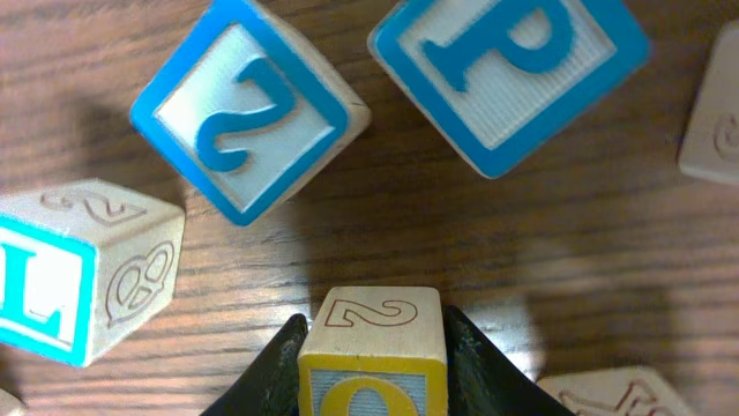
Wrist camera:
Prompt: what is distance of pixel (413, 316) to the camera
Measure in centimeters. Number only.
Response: 8.7

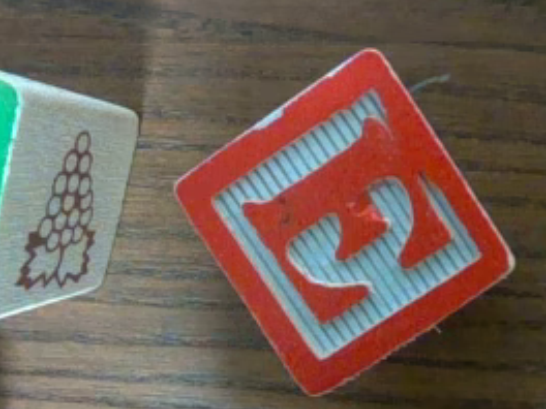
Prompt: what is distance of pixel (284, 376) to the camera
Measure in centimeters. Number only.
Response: 11.0

